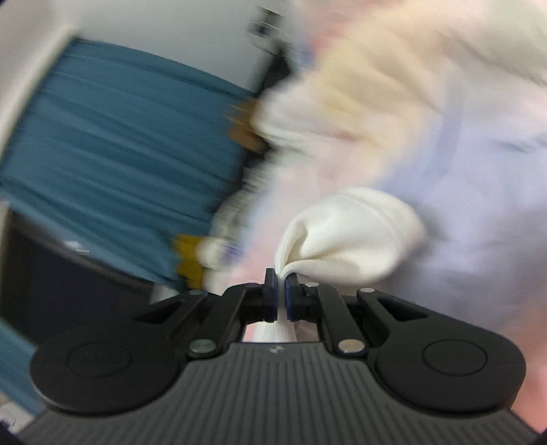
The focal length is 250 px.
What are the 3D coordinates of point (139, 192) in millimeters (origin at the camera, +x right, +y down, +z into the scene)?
(-889, -133, 1463)

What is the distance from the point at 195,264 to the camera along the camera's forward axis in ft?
3.67

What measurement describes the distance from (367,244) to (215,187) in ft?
5.22

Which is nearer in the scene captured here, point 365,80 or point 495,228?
point 495,228

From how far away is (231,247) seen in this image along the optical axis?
105.0 centimetres

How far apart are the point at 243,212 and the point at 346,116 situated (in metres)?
0.84

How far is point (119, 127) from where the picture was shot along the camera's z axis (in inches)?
56.94

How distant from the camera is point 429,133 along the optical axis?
22.0 centimetres

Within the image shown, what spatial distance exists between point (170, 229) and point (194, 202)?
0.24m

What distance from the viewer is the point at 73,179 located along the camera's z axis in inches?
50.15

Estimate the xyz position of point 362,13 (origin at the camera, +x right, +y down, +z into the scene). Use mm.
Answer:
(149, -353, 328)

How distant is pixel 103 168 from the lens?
1.38m

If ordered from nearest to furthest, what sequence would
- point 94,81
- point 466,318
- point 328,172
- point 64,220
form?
1. point 466,318
2. point 328,172
3. point 64,220
4. point 94,81

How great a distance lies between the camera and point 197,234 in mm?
1568

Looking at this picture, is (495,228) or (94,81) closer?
(495,228)

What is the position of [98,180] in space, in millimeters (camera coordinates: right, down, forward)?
(-1177, -211, 1351)

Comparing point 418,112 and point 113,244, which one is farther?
point 113,244

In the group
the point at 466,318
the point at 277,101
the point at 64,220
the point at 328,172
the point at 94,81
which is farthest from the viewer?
the point at 94,81

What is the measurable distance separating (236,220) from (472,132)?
40.13 inches

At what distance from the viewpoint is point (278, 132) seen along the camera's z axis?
1.869 feet

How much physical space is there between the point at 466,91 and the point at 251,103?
4.676 feet

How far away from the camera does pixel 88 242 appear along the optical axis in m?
1.22

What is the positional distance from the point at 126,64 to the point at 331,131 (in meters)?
2.00
